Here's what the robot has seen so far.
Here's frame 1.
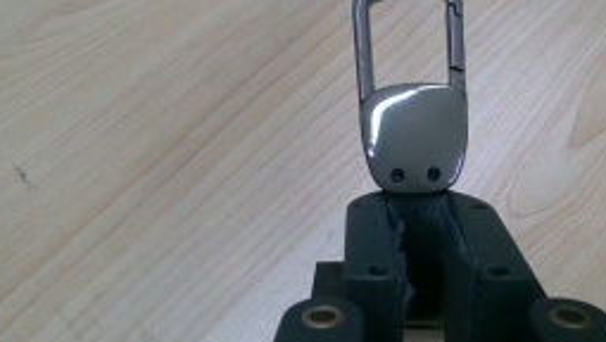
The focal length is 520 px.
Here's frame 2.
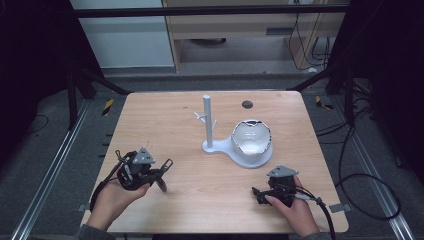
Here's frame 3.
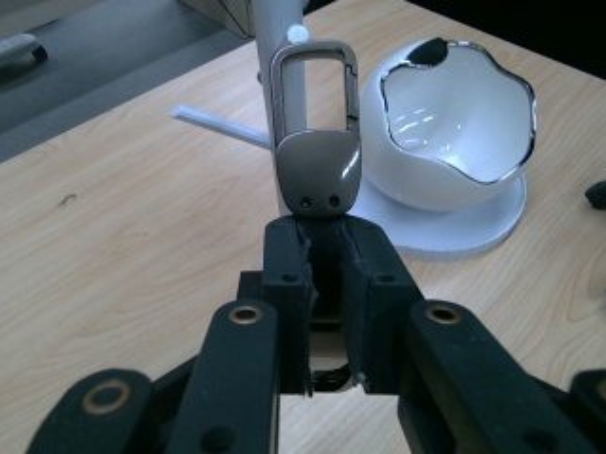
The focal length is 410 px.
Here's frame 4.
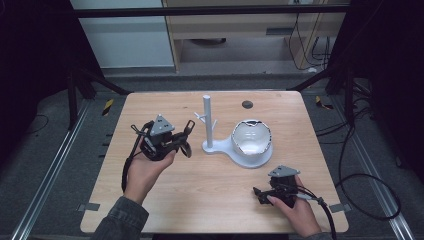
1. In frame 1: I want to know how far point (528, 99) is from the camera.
0.228 metres.
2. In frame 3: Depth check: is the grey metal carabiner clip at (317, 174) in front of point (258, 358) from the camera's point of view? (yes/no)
No.
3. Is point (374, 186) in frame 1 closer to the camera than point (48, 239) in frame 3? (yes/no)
Yes.
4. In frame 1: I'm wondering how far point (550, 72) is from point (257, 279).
0.162 metres.
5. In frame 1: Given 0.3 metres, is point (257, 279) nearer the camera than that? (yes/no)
Yes.
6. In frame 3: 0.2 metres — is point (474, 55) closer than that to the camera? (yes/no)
No.
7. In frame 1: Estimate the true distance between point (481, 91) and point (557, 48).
0.043 metres.
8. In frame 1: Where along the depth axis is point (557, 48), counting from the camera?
0.235 metres.
